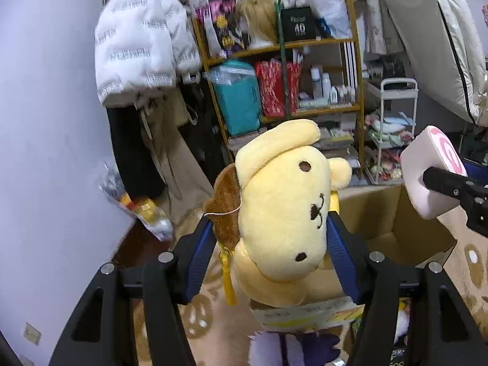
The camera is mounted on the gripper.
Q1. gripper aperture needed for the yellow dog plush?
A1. About 6.3 cm.

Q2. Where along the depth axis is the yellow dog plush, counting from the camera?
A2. Its depth is about 10.0 cm.

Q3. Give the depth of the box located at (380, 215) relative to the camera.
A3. 30.9 cm, roughly.

